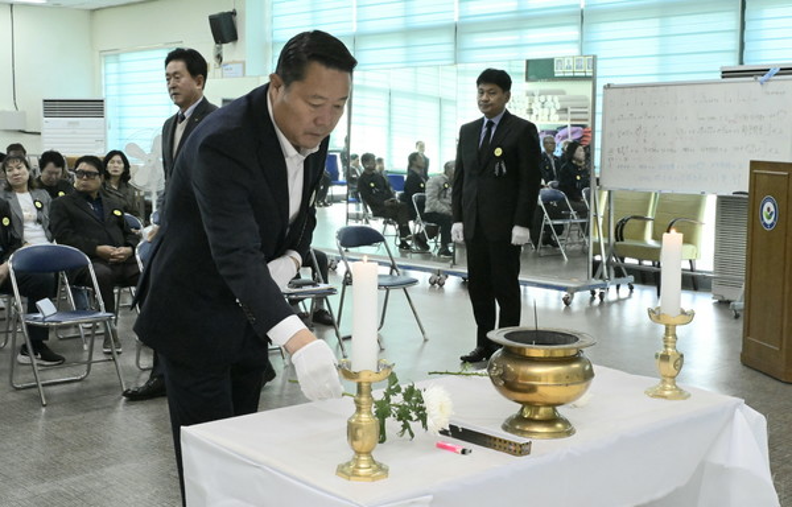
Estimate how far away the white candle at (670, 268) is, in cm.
218.6
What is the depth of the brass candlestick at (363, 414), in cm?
154.5
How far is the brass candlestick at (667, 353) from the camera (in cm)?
215.6
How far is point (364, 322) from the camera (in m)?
1.537
